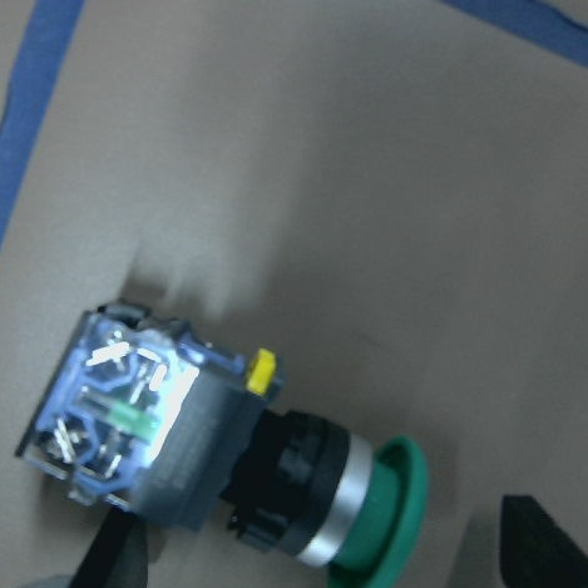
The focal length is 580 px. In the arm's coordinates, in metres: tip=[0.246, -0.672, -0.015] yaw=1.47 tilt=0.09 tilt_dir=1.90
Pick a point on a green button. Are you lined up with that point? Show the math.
Green button: at (232, 463)
Spot straight below the gripper: (318, 511)
Gap right in the image ≈ -0.022 m
Gap up in the image ≈ 0.030 m
Image right, in the arm's axes = (cos(yaw), sin(yaw)) = (cos(1.47), sin(1.47)) = (0.101, 0.995)
Image up, in the arm's axes = (-sin(yaw), cos(yaw)) = (-0.995, 0.101)
Move = gap right × image right + gap up × image up = -0.022 × (0.101, 0.995) + 0.030 × (-0.995, 0.101) = (-0.032, -0.019) m
Target = tip + move = (0.246, -0.672) + (-0.032, -0.019) = (0.214, -0.691) m
Length of the move = √((-0.032)² + (-0.019)²) = 0.037 m
Lined up (within 0.02 m)? 0.037 ≥ 0.02, so no
